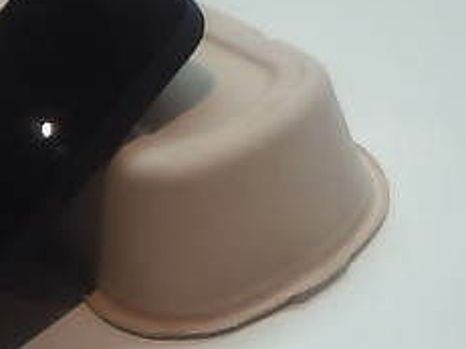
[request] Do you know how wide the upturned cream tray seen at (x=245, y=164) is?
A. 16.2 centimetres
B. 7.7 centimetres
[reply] B
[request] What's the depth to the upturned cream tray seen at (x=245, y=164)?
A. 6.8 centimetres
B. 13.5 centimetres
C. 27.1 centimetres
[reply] C
